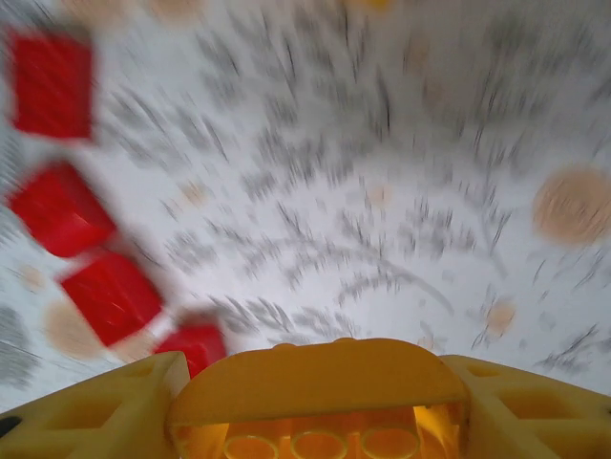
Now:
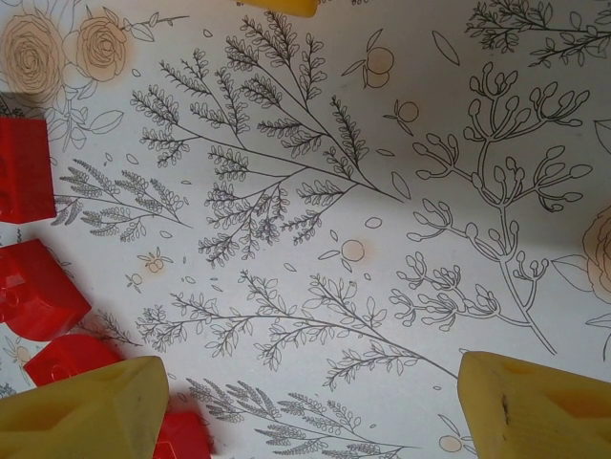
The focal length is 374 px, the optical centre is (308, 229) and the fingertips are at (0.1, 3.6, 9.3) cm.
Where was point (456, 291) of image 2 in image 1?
[447, 229]
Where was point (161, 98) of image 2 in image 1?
[224, 45]
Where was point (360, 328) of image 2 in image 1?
[371, 255]
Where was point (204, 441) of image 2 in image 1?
[220, 350]
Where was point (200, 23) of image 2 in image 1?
out of view
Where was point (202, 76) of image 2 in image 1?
[268, 36]
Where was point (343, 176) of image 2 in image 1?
[376, 133]
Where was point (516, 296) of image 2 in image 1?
[487, 236]
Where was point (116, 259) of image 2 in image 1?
[153, 186]
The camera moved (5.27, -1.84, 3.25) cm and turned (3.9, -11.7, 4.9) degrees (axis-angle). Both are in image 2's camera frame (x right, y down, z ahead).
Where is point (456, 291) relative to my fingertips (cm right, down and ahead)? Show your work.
Same point in image 1: (447, 229)
Lens distortion: small
Without the rotation = (447, 229) rotated by (-3.9, 11.7, -4.9) degrees = (543, 239)
Disparity in x = 543 - 456 = 87 px
Pixels from centre = 543 - 308 = 235 px
Depth = (focal length * move right - pixels from centre * move ahead) / disparity = (374 * 5.27 - 235 * 3.25) / 87 = (1970.98 - 763.75) / 87 = 1207.23 / 87 = 13.9 cm
Right of the camera = (x - centre x) * depth / focal length = (456 - 308) * 13.9 / 374 = 5.5 cm
Down from the camera = (y - centre y) * depth / focal length = (291 - 229) * 13.9 / 374 = 2.3 cm
Offset = (right, down, depth) - fingertips = (5.5, 2.3, 13.9) - (0.1, 3.6, 9.3) = (5.4, -1.3, 4.6) cm
Is that point where the fingertips would close? no
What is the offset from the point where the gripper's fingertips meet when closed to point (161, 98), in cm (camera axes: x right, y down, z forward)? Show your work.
Same point in image 1: (224, 45)
Lens distortion: small
Without the rotation = (224, 45) rotated by (-3.9, 11.7, -4.9) degrees = (290, 84)
Disparity in x = 290 - 161 = 129 px
Pixels from centre = 290 - 308 = -18 px
Depth = (focal length * move right - pixels from centre * move ahead) / disparity = (374 * 5.27 - (-18) * 3.25) / 129 = (1970.98 - (-58.5)) / 129 = 2029.48 / 129 = 15.7 cm
Right of the camera = (x - centre x) * depth / focal length = (161 - 308) * 15.7 / 374 = -6.2 cm
Down from the camera = (y - centre y) * depth / focal length = (98 - 229) * 15.7 / 374 = -5.5 cm
Offset = (right, down, depth) - fingertips = (-6.2, -5.5, 15.7) - (0.1, 3.6, 9.3) = (-6.3, -9.1, 6.4) cm
Is that point where the fingertips would close? no
